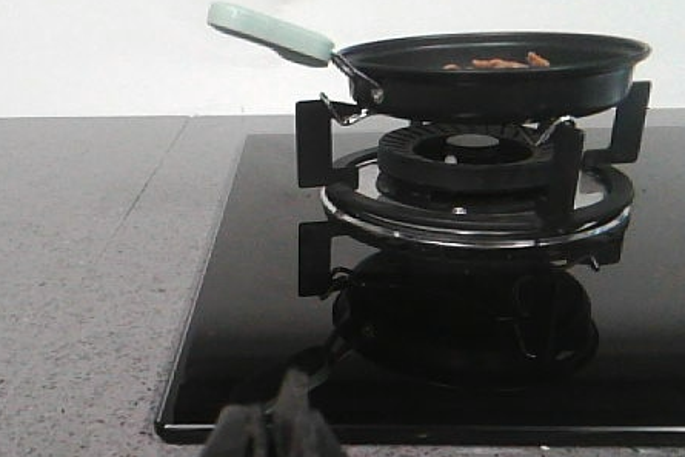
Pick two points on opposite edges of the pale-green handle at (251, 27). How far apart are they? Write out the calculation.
True size ≈ 6.2 cm
Endpoints: (208, 12), (329, 55)
Apparent size = √((329 - 208)² + (55 - 12)²) = 128 px
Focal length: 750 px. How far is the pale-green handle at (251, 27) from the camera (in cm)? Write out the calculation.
Depth = focal length × true size / apparent size = 750 × 6.2 / 128 = 36.3 cm
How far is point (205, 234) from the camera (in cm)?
42.8
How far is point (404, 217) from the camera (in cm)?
39.0
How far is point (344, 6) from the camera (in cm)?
66.9
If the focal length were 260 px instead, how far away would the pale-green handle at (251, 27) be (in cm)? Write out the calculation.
Depth = focal length × true size / apparent size = 260 × 6.2 / 128 = 12.6 cm
